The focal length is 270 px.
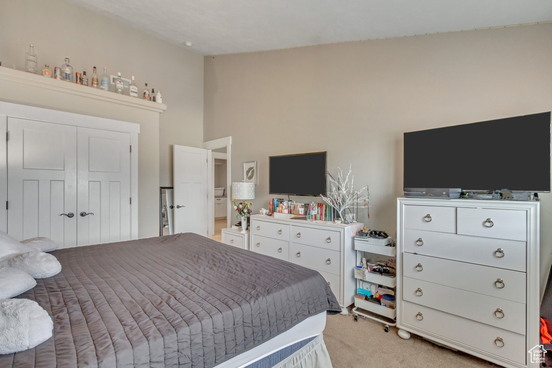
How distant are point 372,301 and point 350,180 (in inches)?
50.7

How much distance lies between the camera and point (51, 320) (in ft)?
3.19

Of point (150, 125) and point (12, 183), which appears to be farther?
point (150, 125)

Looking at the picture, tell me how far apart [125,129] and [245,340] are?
10.9ft

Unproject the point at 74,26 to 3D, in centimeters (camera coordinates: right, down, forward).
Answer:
(-262, -205, 347)

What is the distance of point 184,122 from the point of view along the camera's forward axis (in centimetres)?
468

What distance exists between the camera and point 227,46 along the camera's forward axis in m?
4.05

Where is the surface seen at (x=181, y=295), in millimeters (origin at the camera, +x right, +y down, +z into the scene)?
(-457, 540, 1291)

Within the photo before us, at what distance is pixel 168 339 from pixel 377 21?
2.94 m

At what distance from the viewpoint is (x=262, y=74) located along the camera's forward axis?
13.2 ft

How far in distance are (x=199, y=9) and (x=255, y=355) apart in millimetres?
3429

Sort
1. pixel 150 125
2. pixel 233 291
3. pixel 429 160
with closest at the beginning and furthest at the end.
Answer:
pixel 233 291, pixel 429 160, pixel 150 125

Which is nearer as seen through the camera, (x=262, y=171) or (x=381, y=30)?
(x=381, y=30)

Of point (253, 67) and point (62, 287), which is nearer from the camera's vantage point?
point (62, 287)

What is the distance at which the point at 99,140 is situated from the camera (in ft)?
10.9

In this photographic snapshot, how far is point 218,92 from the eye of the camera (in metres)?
4.69

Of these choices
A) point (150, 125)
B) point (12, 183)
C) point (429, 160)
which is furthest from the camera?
point (150, 125)

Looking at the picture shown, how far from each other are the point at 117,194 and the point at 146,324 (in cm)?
293

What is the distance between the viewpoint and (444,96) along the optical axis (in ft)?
8.16

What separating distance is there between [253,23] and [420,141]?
231 cm

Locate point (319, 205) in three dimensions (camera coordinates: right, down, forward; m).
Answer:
(0.51, 0.25, 3.11)

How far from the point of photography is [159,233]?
13.9ft

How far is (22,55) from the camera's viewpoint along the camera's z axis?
3.11 m
